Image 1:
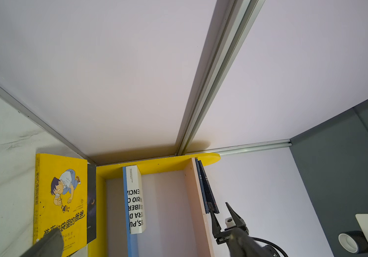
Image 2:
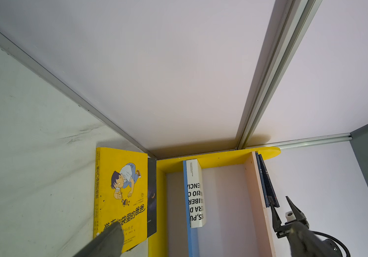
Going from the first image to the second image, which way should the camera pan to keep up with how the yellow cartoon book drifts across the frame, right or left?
Right.
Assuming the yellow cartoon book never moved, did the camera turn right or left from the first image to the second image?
Left.
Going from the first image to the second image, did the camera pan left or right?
Left.
